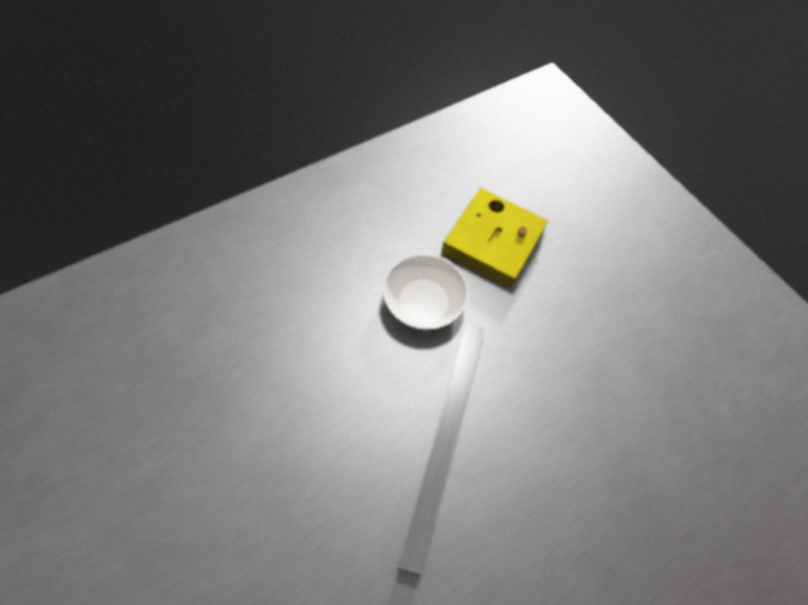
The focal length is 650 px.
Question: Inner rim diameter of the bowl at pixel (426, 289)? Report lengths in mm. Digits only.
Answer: 92

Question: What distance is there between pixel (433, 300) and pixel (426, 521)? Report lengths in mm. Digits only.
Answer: 241

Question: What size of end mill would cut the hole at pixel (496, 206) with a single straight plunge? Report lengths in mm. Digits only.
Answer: 21

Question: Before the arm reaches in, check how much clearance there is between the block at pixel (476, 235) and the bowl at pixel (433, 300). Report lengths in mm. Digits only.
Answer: 24

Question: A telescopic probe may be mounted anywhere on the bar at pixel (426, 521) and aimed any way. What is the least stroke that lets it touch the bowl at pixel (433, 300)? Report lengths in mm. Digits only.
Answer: 13

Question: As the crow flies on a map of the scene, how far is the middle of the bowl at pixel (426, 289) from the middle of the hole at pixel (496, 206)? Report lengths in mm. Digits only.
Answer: 154

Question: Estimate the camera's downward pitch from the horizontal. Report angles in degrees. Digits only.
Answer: 61

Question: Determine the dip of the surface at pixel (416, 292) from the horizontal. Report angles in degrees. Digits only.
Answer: 1

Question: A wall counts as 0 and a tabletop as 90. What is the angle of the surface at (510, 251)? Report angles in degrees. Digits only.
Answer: 90

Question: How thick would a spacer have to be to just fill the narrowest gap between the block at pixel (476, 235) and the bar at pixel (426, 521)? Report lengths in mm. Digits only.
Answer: 71

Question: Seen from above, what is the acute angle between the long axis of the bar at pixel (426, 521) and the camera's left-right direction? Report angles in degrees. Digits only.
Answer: 73

